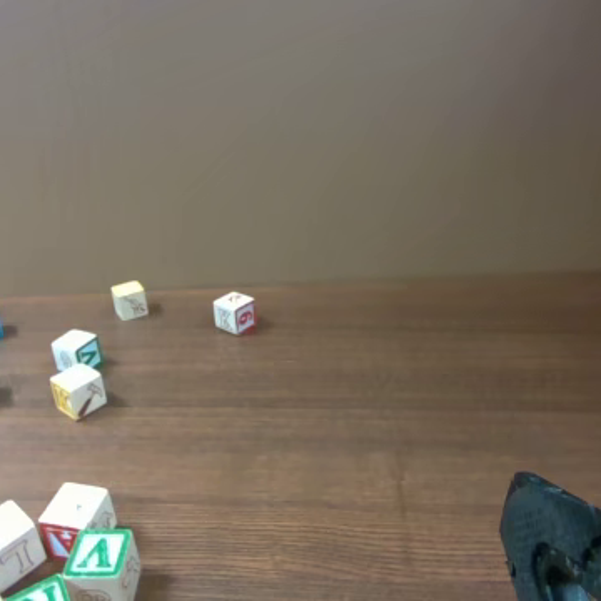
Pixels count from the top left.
The green-faced cube seen at x=104, y=566, left of the hand or right of it? left
how far is the green-faced cube seen at x=104, y=566 in front of gripper along the direction its pointing
(in millimeters) Just the number. 117
